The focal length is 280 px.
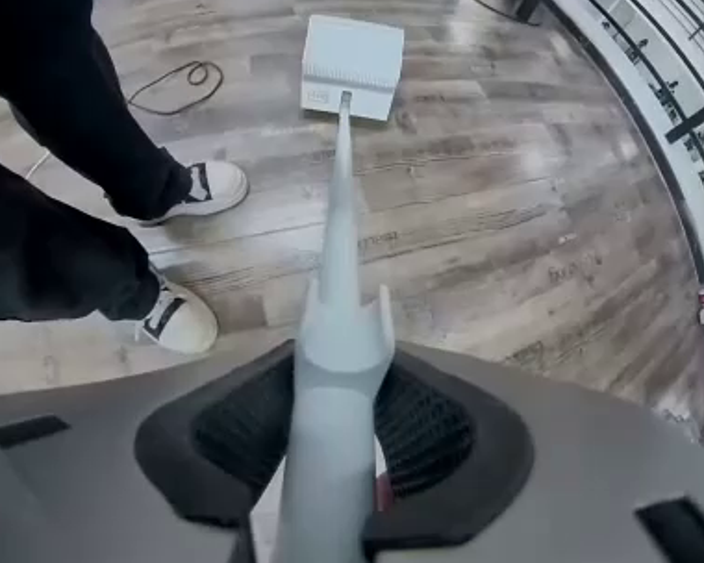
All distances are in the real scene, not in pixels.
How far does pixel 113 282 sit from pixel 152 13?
108.2 cm

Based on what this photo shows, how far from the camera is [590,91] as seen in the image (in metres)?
0.849

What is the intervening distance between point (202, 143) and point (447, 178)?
2.096ft

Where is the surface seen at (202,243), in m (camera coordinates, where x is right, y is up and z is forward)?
(-0.326, 0.071, 0.566)

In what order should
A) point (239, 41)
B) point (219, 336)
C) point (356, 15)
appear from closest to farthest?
point (219, 336) → point (239, 41) → point (356, 15)

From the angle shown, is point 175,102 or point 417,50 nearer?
point 175,102

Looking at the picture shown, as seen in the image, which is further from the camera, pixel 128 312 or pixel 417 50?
pixel 417 50

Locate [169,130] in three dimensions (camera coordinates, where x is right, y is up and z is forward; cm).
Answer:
(-48.4, 37.0, 57.1)

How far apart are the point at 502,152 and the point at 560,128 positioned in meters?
0.347

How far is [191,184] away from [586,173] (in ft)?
3.917

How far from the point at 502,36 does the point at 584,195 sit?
763 millimetres

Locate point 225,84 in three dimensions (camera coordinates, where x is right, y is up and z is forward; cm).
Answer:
(-36.2, 53.4, 60.4)

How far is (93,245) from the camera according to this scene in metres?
0.298

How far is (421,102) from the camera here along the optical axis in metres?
0.687

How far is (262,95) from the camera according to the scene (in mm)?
617

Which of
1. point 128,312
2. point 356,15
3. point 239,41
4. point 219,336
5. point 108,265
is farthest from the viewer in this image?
point 356,15

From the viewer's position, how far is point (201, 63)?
0.598m

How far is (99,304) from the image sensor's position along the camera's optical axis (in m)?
0.356

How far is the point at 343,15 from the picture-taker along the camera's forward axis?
69.2 centimetres

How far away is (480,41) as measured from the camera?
2.544ft

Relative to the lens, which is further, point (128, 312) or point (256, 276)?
point (256, 276)

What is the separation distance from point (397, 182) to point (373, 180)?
2.40 inches

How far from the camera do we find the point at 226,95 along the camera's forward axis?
60.2 centimetres
